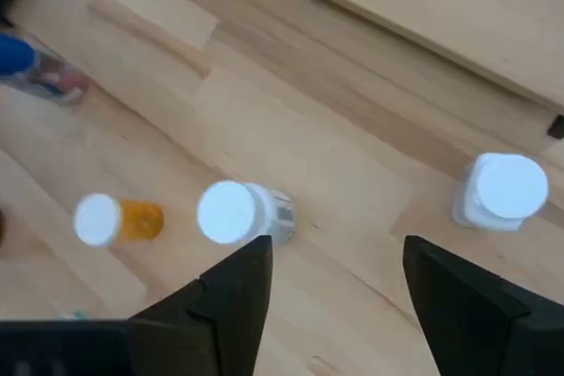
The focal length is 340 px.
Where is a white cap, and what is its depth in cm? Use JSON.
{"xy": [97, 219], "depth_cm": 29.1}
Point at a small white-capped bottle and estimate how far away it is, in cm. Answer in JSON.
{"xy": [503, 192], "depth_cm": 20.0}
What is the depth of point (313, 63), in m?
0.33
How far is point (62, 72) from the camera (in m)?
0.38
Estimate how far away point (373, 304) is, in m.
0.29
